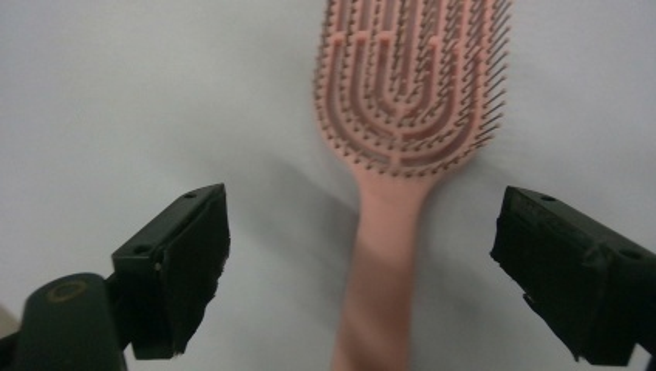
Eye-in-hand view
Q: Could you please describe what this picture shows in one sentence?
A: A pink hairbrush with a vented head lies on a plain pale surface between the two black jaws of a gripper.
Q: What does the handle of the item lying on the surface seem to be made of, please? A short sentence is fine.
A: It seems to be made of plastic.
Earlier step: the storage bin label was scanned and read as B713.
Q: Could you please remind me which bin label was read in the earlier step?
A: Bin label B713
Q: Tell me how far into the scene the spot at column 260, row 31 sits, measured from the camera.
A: about 15.3 centimeters
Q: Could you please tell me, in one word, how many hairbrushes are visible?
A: One
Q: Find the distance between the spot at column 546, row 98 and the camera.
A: about 14.0 centimeters
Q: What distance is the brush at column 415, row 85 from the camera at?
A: about 13.7 centimeters
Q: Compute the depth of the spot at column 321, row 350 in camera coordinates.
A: about 13.6 centimeters
